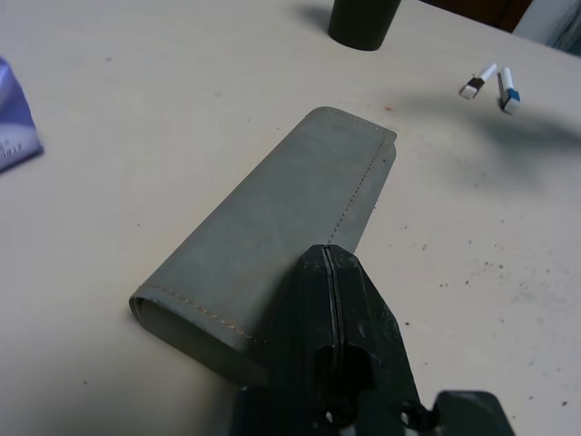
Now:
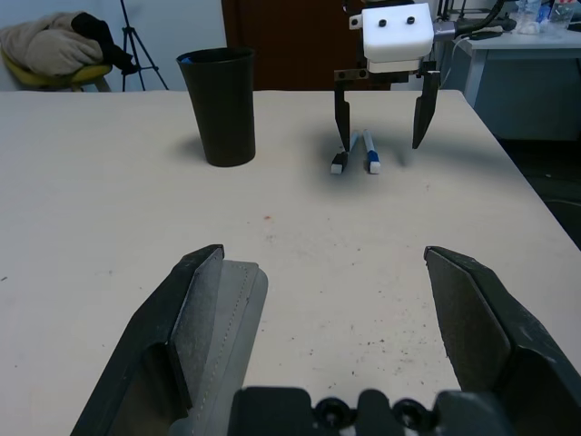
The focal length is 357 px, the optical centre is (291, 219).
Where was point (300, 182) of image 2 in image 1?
[427, 91]
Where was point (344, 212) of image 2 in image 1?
[472, 135]
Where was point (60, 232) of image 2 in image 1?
[168, 37]
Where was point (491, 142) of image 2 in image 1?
out of view
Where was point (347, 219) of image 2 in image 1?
[474, 142]
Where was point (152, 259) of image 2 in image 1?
[264, 97]
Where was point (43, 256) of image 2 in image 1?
[149, 51]
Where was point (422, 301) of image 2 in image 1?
[550, 246]
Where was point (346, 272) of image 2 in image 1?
[469, 189]
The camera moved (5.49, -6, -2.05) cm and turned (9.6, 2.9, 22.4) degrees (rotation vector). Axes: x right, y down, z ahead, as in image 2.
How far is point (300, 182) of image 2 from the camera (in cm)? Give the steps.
Match in image 1: (427, 91)
Lens distortion: small
Without the rotation = (427, 91) rotated by (-9.6, -2.9, -22.4) degrees = (357, 120)
Shift in y = 120 - 182 = -62 px
Pixels from centre = 120 - 219 = -99 px
Depth = (focal length * move down - pixels from centre * move ahead) / shift = (357 * (-6) - (-99) * (-2.05)) / (-62) = (-2142 - 202.95) / (-62) = -2344.95 / (-62) = 37.8 cm
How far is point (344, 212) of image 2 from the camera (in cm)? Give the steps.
Match in image 1: (472, 135)
Lens distortion: small
Without the rotation = (472, 135) rotated by (-9.6, -2.9, -22.4) degrees = (412, 141)
Shift in y = 141 - 212 = -71 px
Pixels from centre = 141 - 219 = -78 px
Depth = (focal length * move down - pixels from centre * move ahead) / shift = (357 * (-6) - (-78) * (-2.05)) / (-71) = (-2142 - 159.9) / (-71) = -2301.9 / (-71) = 32.4 cm
